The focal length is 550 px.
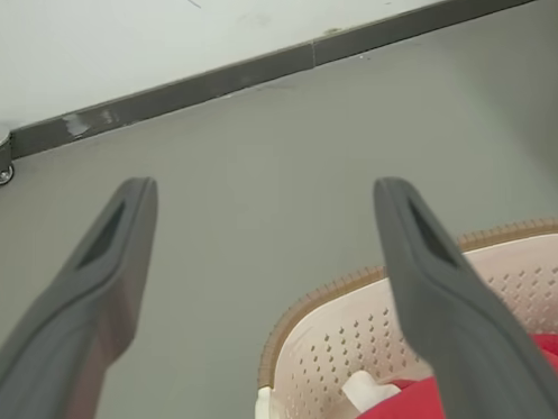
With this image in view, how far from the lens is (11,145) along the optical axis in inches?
30.20

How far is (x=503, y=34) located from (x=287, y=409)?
2.165ft

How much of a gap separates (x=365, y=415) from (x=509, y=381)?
36.8 cm

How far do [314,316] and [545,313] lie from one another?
0.692ft

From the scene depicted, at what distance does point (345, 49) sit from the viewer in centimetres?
81.3

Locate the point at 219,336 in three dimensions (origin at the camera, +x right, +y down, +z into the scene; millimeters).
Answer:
(-61, 130, 575)

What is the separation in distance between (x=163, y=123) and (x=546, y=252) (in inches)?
21.82

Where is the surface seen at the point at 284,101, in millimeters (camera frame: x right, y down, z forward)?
(9, -157, 784)

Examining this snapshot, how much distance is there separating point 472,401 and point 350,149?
65.0 cm

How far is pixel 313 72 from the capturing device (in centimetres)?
81.3

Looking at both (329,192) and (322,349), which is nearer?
(322,349)

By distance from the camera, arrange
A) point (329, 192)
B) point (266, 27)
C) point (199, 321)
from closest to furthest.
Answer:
point (199, 321)
point (329, 192)
point (266, 27)

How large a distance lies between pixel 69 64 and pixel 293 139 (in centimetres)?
32.0

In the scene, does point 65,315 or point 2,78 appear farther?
point 2,78

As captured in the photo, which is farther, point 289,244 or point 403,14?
point 403,14

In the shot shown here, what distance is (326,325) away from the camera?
1.372 feet

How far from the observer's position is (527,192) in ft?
2.057

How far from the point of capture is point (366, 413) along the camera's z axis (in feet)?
1.333

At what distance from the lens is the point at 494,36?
803mm

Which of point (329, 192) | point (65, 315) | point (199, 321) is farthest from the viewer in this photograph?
point (329, 192)

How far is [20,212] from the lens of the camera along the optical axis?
0.724m

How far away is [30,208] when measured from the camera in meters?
0.727

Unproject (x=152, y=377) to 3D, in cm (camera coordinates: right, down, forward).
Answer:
(-12.6, 16.7, 55.8)
